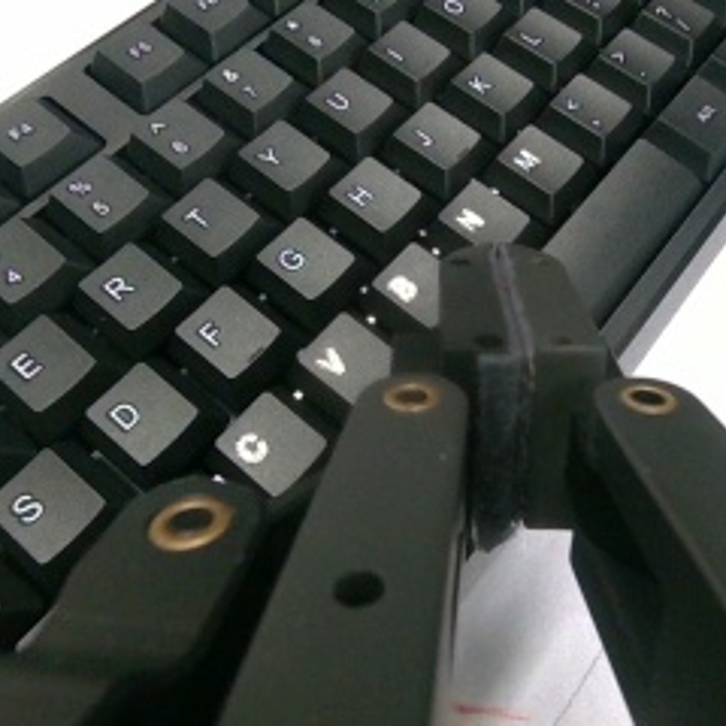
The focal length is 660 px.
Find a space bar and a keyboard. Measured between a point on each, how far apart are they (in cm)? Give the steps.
Space bar: pixel (606, 246), depth ≈ 12.4 cm
Keyboard: pixel (116, 294), depth ≈ 11.2 cm
Difference across the image ≈ 8.8 cm
Depth difference = 12.4 - 11.2 = 1.2 cm
Distance = sqrt(difference across the image^2 + depth difference^2) = sqrt(8.8^2 + 1.2^2) = 8.9 cm
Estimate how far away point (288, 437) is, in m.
0.105
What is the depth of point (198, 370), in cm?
11.1
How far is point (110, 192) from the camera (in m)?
0.120
